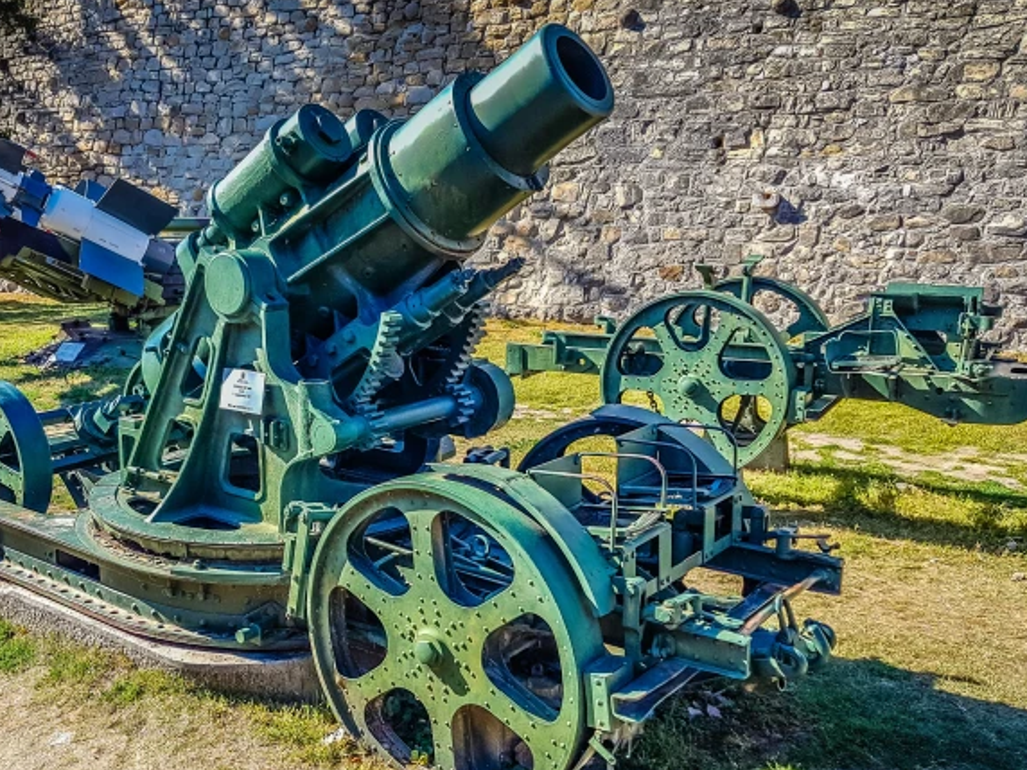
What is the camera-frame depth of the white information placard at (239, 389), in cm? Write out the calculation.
Edges: (220, 391), (264, 391)
Actual size across the view ≈ 16.8 cm
Apparent size = 264 - 220 = 44 px
Focal length ≈ 1150 px
Depth = focal length · actual size / apparent size = 1150 · 16.8 / 44 = 439.1 cm
